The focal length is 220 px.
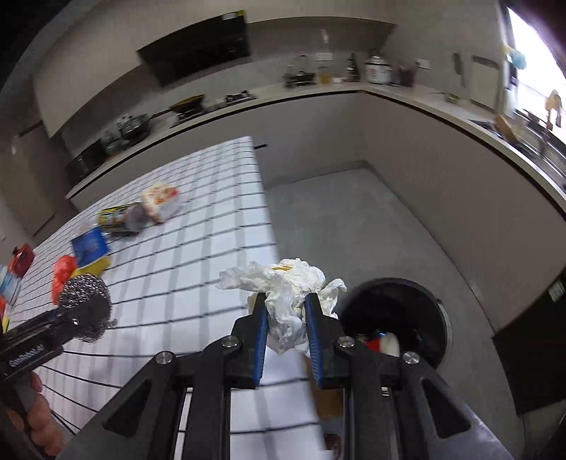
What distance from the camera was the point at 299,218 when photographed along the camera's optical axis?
62.96 inches

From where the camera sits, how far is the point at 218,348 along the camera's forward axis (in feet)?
0.235

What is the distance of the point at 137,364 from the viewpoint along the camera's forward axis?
16.4 cm

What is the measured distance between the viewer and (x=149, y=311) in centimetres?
21.0

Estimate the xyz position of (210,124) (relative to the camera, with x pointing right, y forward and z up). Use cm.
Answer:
(-55.2, 138.2, 88.8)

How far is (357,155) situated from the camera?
5.925 feet

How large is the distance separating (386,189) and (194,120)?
1.622 meters

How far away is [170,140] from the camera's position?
4.529 feet

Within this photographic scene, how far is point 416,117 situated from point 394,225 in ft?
2.465

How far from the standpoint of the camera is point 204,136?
143.7cm

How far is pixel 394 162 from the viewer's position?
138.3 centimetres

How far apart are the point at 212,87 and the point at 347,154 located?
1.427 meters

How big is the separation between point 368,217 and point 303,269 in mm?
1479

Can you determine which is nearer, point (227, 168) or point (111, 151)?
point (227, 168)

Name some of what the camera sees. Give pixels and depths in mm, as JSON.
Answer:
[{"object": "crumpled white paper tissue", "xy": [286, 289], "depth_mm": 118}, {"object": "bare grey floor", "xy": [353, 219], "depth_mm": 1490}, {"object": "round dark trash bin", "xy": [392, 318], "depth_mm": 447}]

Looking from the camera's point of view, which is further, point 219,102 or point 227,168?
point 219,102

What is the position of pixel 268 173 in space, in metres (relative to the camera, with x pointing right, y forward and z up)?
(-0.134, 1.801, 0.606)

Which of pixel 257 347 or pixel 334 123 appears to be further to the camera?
pixel 334 123
